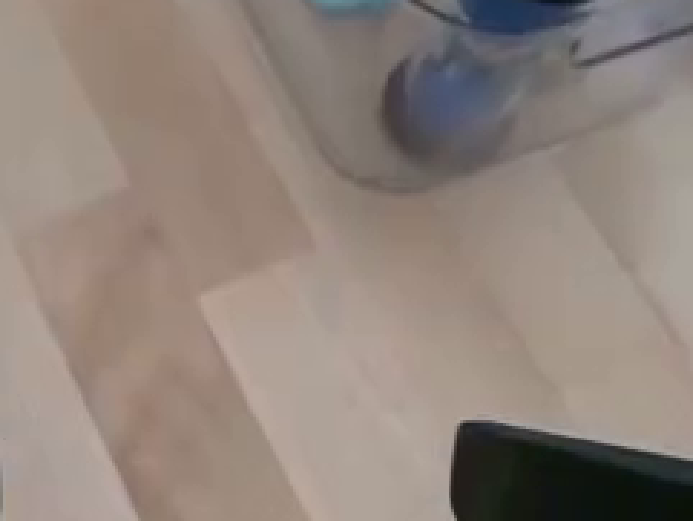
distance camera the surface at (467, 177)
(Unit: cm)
35.1

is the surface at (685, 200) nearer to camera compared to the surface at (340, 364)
Nope.

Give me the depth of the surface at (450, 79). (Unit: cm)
32.6

